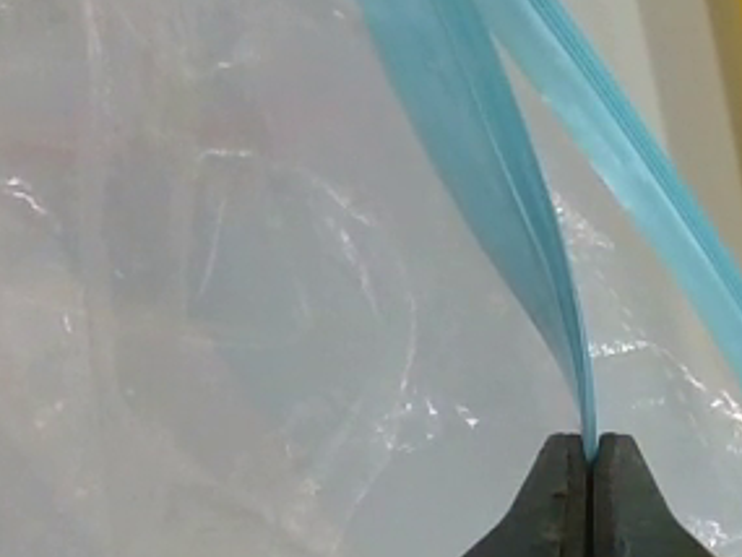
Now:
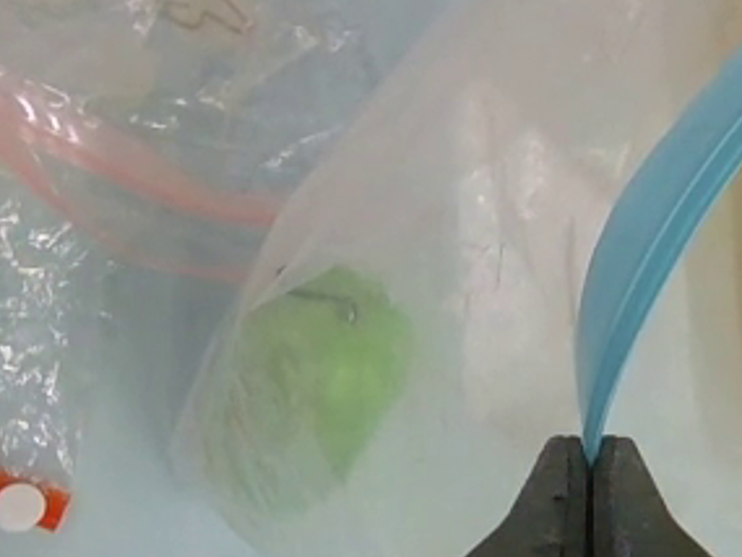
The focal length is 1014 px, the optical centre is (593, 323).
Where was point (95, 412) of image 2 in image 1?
out of view
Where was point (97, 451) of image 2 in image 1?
out of view
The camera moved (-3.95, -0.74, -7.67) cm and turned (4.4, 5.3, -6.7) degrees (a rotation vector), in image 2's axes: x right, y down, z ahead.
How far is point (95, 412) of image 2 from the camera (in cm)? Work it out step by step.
In image 1: out of view, so can't triangulate
Estimated depth ≈ 35.9 cm
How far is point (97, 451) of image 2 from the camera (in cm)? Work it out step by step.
In image 1: out of view, so can't triangulate
Estimated depth ≈ 35.9 cm
